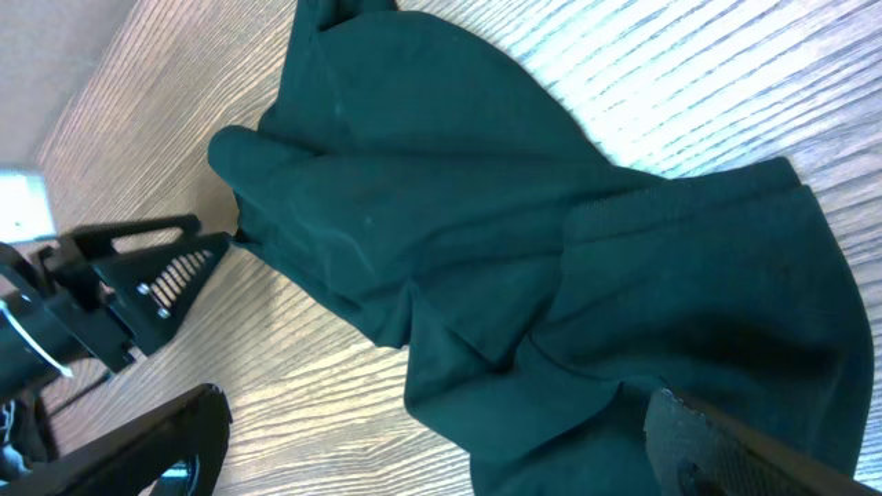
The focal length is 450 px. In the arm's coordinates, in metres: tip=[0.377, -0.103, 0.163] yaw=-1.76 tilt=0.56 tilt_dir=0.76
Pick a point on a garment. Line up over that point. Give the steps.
Garment: at (580, 283)
Spot straight below the gripper: (570, 288)
Gap right in the picture ≈ 0.005 m
Gap up in the picture ≈ 0.003 m
Picture right, in the arm's axes = (cos(yaw), sin(yaw)) = (cos(-1.76), sin(-1.76)) = (-0.188, -0.982)
Picture up, in the arm's axes = (-sin(yaw), cos(yaw)) = (0.982, -0.188)
Move = gap right * picture right + gap up * picture up = 0.005 * (-0.188, -0.982) + 0.003 * (0.982, -0.188) = (0.002, -0.005) m
Target = tip + move = (0.377, -0.103) + (0.002, -0.005) = (0.379, -0.108) m
Length of the move = sqrt(0.002^2 + (-0.005)^2) = 0.005 m
Already lined up (within 0.02 m)? 0.005 < 0.02, so yes
